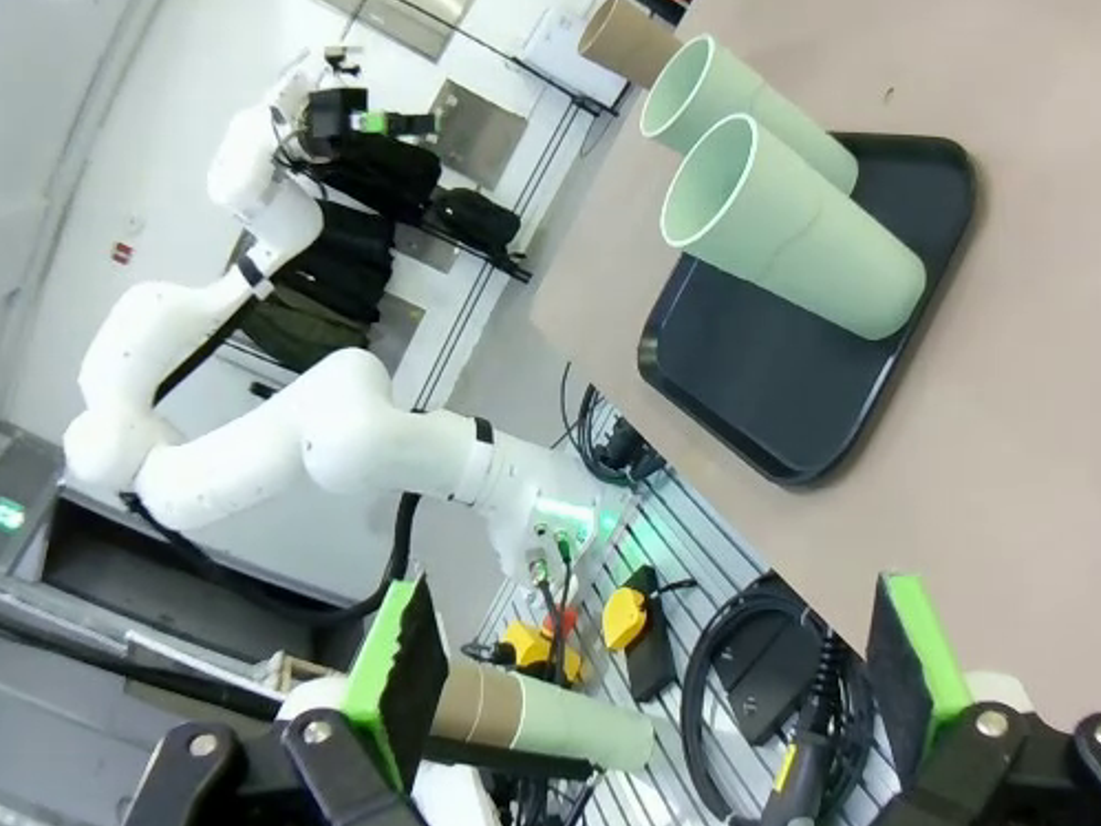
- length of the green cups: 17.3cm
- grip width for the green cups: 7.2cm
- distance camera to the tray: 57.5cm
